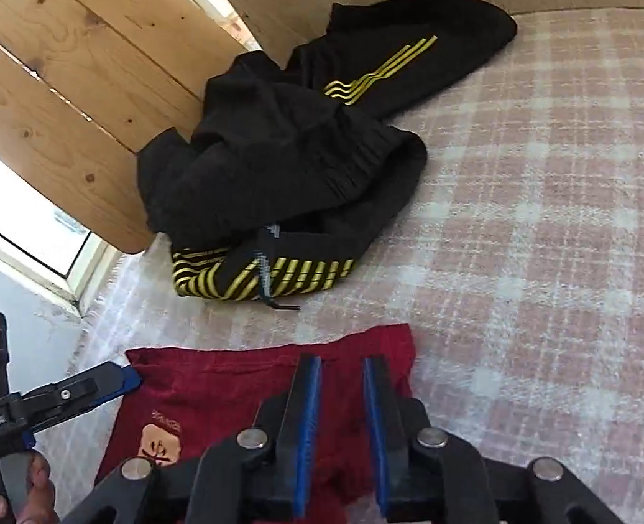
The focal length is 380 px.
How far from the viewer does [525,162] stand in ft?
0.548

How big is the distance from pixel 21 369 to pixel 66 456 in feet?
0.408

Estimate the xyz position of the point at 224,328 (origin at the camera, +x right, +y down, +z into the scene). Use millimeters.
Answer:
(-60, 41, 228)

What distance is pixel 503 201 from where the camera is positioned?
164 millimetres

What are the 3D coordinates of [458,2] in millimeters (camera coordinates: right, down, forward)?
(99, -194, 225)

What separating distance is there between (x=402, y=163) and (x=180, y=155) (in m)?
0.149

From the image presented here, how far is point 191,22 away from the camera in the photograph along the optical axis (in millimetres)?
350

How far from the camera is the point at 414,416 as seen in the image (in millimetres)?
87

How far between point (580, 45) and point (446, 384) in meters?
0.229

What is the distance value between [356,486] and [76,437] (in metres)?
0.308

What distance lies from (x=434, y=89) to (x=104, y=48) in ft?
1.071

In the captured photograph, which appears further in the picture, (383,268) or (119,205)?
(119,205)

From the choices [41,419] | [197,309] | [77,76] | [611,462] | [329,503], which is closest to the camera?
[611,462]

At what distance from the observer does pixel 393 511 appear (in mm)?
64

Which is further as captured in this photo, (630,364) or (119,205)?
(119,205)

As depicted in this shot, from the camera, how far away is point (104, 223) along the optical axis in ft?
1.105

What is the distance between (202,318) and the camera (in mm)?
248

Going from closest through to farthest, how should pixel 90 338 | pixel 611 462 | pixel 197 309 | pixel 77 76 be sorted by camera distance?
pixel 611 462 < pixel 197 309 < pixel 77 76 < pixel 90 338

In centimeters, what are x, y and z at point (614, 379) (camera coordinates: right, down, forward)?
(10.2, 4.1, 10.0)

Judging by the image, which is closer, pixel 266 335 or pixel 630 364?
pixel 630 364

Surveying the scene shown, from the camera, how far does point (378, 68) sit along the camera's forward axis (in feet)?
0.890

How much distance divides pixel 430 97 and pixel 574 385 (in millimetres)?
199

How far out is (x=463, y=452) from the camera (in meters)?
0.071
